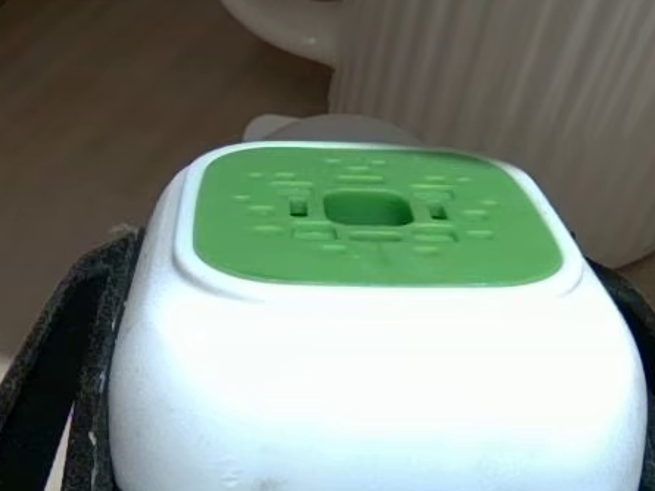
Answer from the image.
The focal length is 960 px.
[INFO] pixel x=436, y=209 distance from lens (centimeters): 10.6
[INFO] pixel x=621, y=5 vs pixel x=585, y=365 depth delta (centimeters): 9.5
[INFO] pixel x=259, y=263 depth (from camera) (centimeters): 9.4
[INFO] sensor-to-pixel x=585, y=366 distance (centimeters): 9.0
[INFO] pixel x=47, y=100 depth value (centimeters): 24.0
[INFO] pixel x=237, y=310 camera range (centimeters): 9.0
